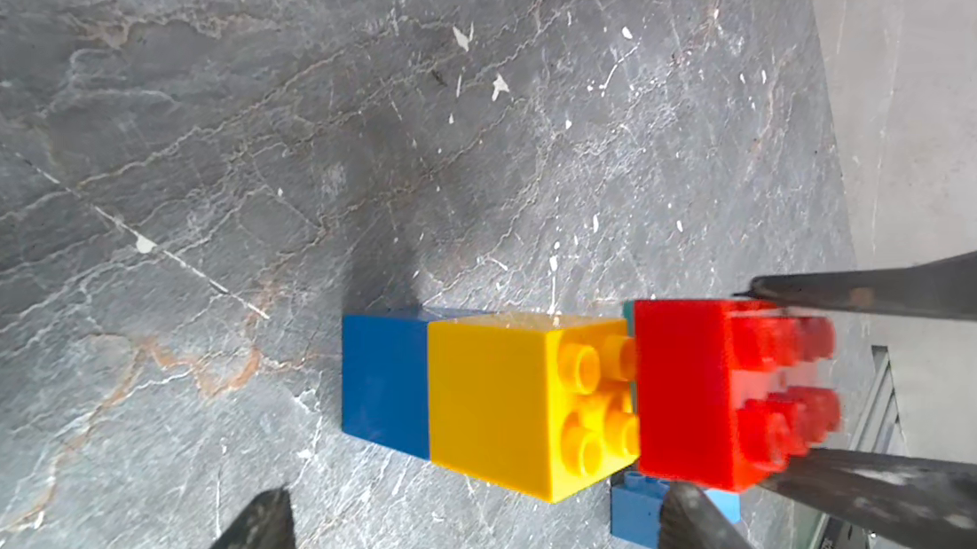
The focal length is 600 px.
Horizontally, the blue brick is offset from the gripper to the left.
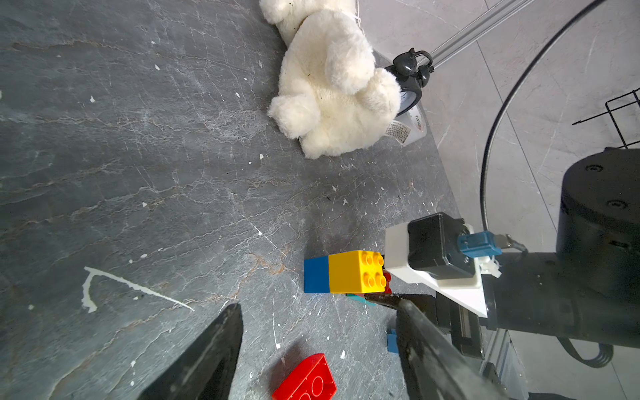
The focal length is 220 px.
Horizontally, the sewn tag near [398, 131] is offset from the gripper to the right.
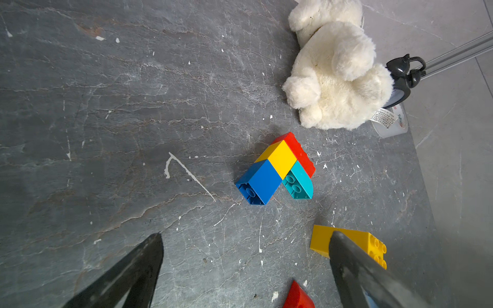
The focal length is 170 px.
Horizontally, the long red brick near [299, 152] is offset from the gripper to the right.
